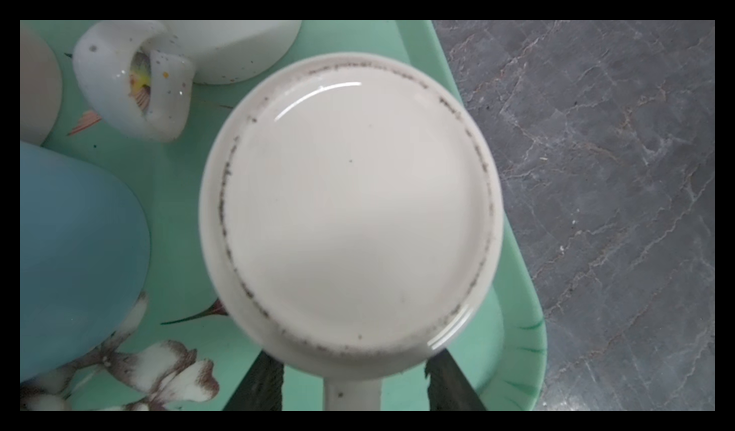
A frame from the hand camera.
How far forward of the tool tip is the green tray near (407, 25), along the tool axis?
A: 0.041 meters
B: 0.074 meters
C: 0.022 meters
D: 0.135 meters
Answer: D
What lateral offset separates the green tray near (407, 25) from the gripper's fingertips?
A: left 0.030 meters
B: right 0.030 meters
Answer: B
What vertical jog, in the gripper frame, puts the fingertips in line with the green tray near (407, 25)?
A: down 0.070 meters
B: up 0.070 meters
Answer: B
